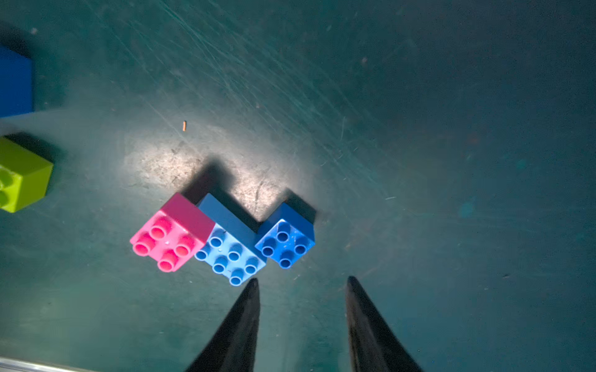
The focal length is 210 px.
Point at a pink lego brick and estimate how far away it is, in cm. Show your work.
Pixel: (174, 234)
Opposite edges: (153, 216), (193, 255)
Size in the image = sqrt((193 - 153)**2 + (255 - 216)**2) = 56 px
True size ~ 3.0 cm
Depth = focal length * true size / size in the image = 210 * 3.0 / 56 = 11.2 cm
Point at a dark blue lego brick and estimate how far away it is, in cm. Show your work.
Pixel: (286, 233)
Opposite edges: (266, 256), (304, 218)
Size in the image = sqrt((304 - 266)**2 + (256 - 218)**2) = 54 px
True size ~ 3.7 cm
Depth = focal length * true size / size in the image = 210 * 3.7 / 54 = 14.4 cm
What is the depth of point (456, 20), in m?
0.116
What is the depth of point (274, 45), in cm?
11.9
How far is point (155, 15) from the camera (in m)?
0.113
